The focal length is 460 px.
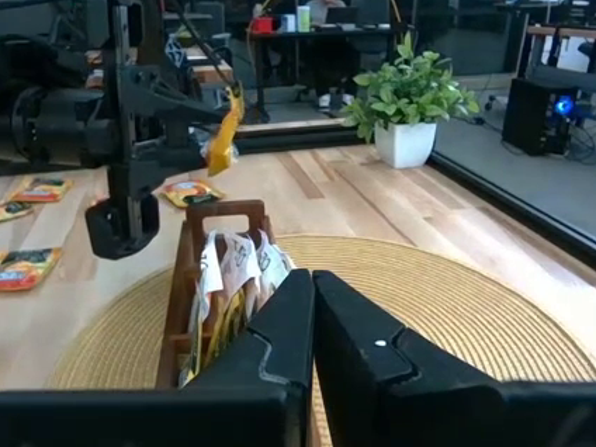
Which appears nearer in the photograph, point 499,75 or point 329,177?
point 329,177

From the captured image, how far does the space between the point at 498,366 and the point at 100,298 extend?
1.038 feet

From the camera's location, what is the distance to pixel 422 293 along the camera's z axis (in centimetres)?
39.4

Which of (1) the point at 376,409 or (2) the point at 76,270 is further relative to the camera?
(2) the point at 76,270

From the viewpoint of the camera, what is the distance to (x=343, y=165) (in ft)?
2.282

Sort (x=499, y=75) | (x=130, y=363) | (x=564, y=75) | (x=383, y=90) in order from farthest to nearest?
(x=499, y=75), (x=564, y=75), (x=383, y=90), (x=130, y=363)

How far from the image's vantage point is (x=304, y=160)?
712 mm

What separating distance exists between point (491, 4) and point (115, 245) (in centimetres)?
493.0

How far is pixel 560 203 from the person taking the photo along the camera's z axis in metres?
2.663

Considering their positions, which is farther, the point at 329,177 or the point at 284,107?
the point at 284,107

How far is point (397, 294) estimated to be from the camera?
1.287ft

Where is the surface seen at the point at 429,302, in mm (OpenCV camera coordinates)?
(107, 65, 382)

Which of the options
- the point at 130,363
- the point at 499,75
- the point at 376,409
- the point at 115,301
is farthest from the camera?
the point at 499,75

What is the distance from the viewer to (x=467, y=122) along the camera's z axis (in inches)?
167.47

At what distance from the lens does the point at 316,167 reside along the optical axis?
68.4 centimetres

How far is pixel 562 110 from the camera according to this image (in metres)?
3.313

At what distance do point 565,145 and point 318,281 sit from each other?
3.883 m

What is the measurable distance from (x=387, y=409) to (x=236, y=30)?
16.300 ft

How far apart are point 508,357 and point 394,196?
293 millimetres

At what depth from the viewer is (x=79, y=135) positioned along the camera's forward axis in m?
0.294

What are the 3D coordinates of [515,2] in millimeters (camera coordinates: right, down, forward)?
(1902, -1943, 4055)

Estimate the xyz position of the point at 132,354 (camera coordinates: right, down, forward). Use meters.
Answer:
(-0.119, 0.095, 0.326)

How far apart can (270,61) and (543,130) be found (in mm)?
2672
